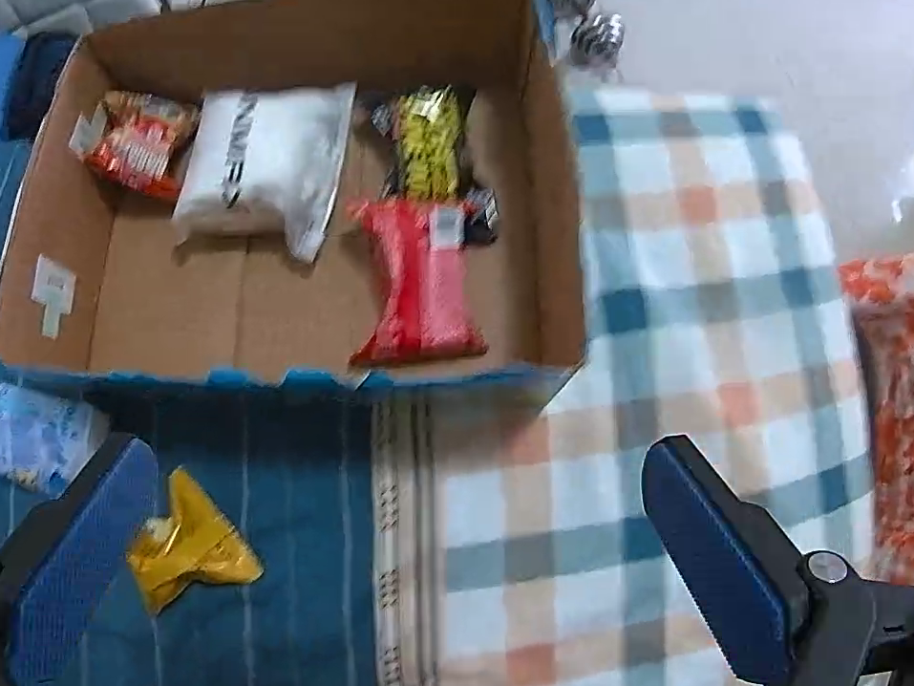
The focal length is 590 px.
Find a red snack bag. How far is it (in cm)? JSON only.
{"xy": [419, 240], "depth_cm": 35.9}
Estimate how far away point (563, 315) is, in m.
0.308
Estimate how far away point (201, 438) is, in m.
0.371
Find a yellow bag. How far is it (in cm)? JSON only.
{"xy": [186, 546], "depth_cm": 31.9}
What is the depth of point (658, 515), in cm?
9.8
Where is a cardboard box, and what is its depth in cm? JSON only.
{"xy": [101, 296], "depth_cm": 41.2}
